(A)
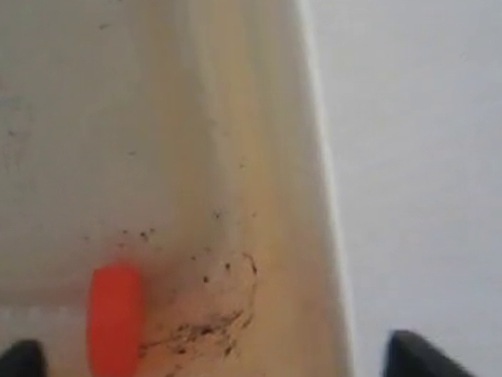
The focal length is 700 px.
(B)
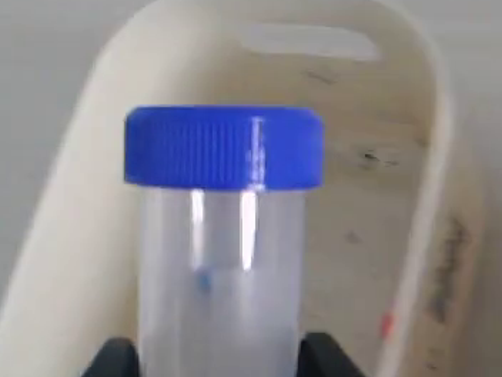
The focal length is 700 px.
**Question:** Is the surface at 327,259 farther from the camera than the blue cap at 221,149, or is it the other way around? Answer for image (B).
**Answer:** surface at 327,259

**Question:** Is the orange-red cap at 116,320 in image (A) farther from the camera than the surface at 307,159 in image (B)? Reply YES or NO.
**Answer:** YES

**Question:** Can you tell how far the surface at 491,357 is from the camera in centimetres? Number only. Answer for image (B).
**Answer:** 34.7

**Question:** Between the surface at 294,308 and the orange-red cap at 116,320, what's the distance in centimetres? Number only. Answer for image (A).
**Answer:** 5.8

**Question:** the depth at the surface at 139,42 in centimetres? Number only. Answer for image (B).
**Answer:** 35.1

